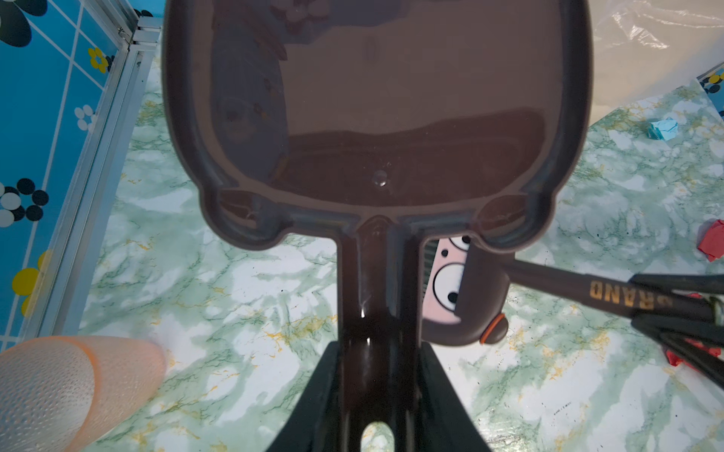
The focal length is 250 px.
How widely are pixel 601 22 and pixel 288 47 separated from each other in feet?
0.759

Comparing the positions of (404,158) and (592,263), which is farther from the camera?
(592,263)

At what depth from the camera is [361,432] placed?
0.186 ft

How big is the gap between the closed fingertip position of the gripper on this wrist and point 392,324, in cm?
2.0

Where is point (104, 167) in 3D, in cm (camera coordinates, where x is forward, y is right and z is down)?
(32.1, -34.8, -5.0)

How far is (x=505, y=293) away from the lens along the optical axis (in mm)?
205

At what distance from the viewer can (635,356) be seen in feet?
1.105

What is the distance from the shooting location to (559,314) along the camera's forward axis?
1.114ft

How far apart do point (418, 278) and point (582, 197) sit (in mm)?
462

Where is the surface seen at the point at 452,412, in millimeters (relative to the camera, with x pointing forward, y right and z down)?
(58, 17, 43)

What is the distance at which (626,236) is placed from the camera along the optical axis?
402 millimetres

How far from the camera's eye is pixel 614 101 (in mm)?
240

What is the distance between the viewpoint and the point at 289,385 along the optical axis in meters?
0.265

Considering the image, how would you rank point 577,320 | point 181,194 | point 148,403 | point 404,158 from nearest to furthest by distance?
point 404,158 → point 148,403 → point 181,194 → point 577,320

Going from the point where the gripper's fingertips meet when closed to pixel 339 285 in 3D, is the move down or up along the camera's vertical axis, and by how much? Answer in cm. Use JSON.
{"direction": "up", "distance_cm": 2.7}

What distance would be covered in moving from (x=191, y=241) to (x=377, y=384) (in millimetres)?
312

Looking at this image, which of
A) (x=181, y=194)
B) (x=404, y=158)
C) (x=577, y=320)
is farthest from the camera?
(x=577, y=320)

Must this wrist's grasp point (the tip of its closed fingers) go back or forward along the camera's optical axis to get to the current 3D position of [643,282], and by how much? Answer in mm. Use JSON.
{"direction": "forward", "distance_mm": 80}

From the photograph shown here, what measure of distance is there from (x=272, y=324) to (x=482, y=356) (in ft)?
0.819

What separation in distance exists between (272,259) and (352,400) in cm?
26.6

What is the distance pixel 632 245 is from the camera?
39.8 centimetres

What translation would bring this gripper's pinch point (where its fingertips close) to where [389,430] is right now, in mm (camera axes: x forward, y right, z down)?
(-37, 3, -4)

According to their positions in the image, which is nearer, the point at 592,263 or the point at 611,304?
the point at 611,304

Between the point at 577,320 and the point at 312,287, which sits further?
the point at 577,320

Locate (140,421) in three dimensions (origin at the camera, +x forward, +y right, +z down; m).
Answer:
(0.237, -0.222, 0.186)

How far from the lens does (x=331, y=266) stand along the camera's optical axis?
1.026 feet

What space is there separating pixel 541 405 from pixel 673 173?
0.483 meters
